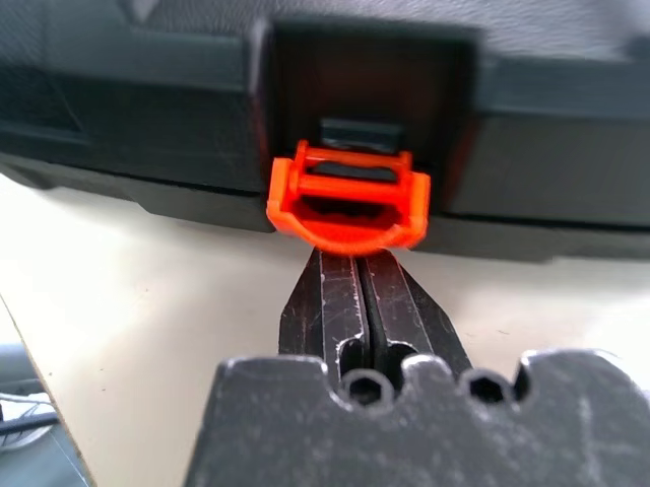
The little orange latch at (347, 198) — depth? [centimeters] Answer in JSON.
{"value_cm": 7.4}

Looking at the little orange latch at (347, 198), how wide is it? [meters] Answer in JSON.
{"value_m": 0.019}

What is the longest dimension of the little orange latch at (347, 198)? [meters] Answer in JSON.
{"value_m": 0.028}

